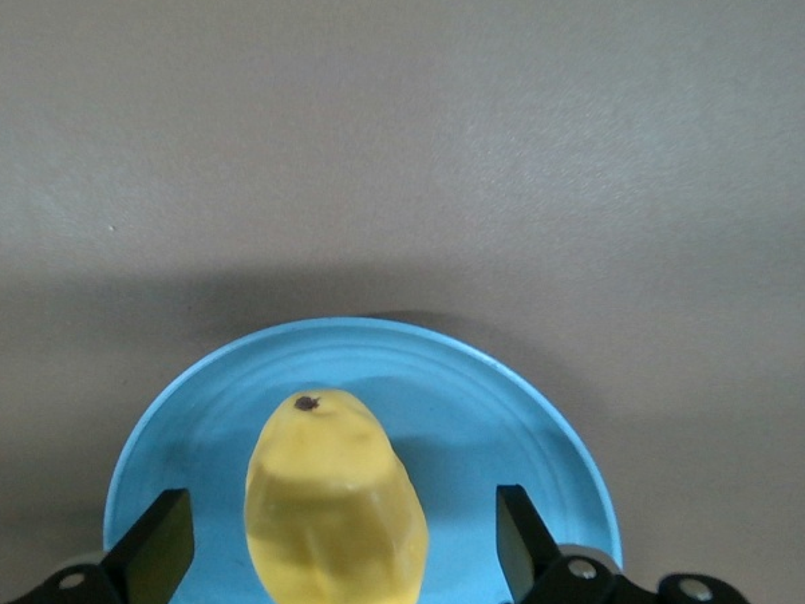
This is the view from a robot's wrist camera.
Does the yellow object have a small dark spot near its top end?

Yes, there is a small dark spot near the top end of the yellow object.

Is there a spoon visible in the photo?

No, there is no spoon visible in the photo.

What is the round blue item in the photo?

The round blue item is a plate.

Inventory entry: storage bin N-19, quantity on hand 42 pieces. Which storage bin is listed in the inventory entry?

The inventory entry lists storage bin N-19.

